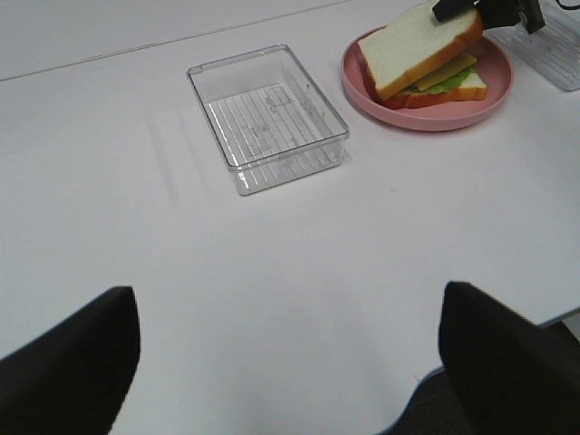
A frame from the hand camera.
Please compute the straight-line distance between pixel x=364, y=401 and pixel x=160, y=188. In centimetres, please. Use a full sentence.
Between pixel x=364, y=401 and pixel x=160, y=188, the distance is 29.6 cm.

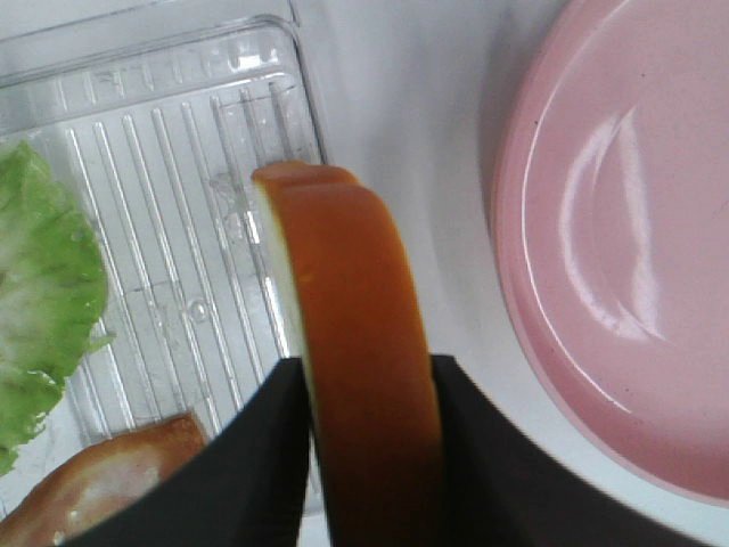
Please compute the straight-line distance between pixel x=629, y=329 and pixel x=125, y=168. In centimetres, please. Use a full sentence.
Between pixel x=629, y=329 and pixel x=125, y=168, the distance is 19.9 cm.

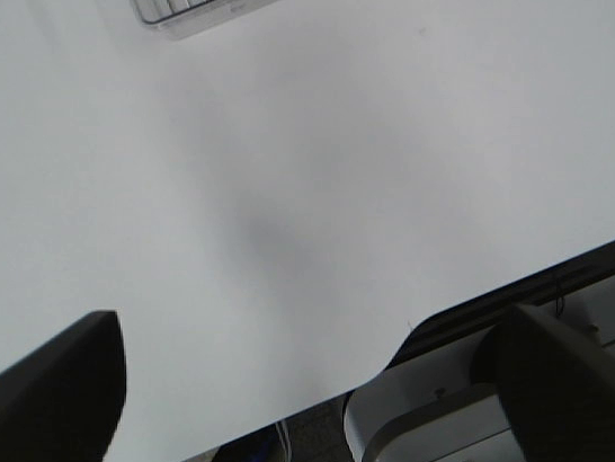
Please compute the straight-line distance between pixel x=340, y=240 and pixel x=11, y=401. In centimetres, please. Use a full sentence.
Between pixel x=340, y=240 and pixel x=11, y=401, the distance is 28.3 cm.

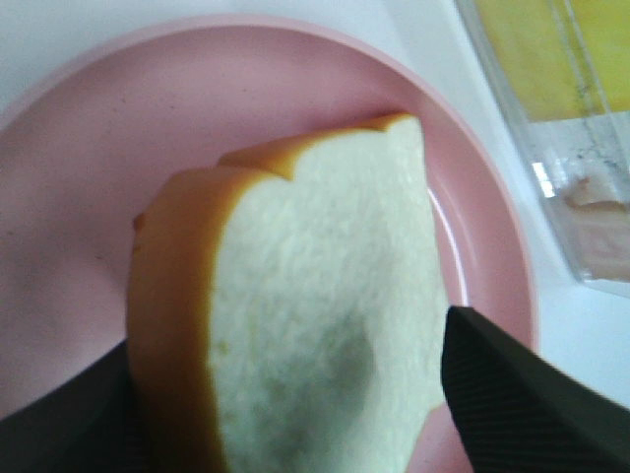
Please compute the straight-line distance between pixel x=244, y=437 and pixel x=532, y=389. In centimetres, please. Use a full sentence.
Between pixel x=244, y=437 and pixel x=532, y=389, the distance is 4.8 cm.

